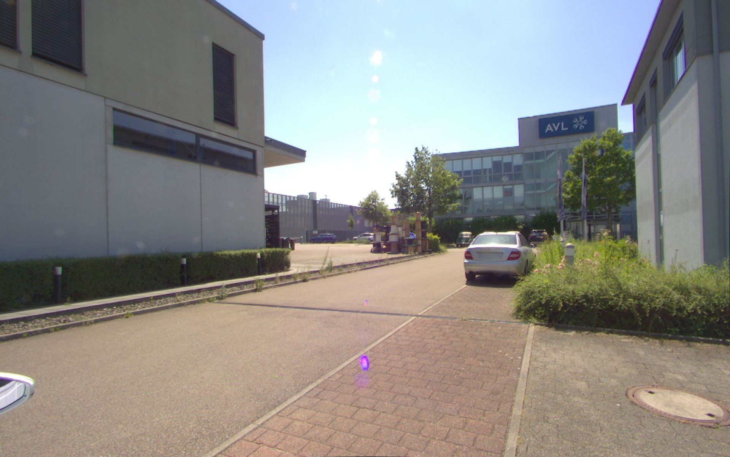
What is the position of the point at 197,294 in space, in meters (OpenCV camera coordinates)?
(-4.16, 1.39, 9.24)

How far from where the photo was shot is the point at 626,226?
40.8 m

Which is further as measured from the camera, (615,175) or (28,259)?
(615,175)

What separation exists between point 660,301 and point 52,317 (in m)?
9.88

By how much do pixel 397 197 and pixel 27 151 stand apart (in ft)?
119

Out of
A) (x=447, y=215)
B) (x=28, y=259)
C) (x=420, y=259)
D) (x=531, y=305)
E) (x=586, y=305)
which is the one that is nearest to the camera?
(x=586, y=305)

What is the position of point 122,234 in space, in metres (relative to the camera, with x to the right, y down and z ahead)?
(-6.50, -0.04, 10.01)

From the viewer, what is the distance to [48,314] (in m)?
6.61

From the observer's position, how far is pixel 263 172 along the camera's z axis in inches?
589

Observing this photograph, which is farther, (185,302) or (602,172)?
(602,172)

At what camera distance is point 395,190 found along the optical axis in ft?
136

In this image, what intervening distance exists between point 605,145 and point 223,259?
117ft

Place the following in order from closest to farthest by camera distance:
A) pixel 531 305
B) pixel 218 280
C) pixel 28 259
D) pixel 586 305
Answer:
1. pixel 586 305
2. pixel 531 305
3. pixel 28 259
4. pixel 218 280

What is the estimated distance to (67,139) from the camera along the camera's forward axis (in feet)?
29.2

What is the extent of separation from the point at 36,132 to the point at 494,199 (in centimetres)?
4464

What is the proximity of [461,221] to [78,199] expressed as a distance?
3924 centimetres

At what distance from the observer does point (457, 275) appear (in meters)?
13.1

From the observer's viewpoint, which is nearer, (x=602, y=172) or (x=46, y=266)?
(x=46, y=266)

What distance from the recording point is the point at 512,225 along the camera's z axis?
41.7 metres

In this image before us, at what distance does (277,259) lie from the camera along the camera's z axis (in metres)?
13.7

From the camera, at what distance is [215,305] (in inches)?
329

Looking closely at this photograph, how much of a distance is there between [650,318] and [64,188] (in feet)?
39.6

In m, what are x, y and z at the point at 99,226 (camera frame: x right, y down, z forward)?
(-6.75, -0.22, 9.49)
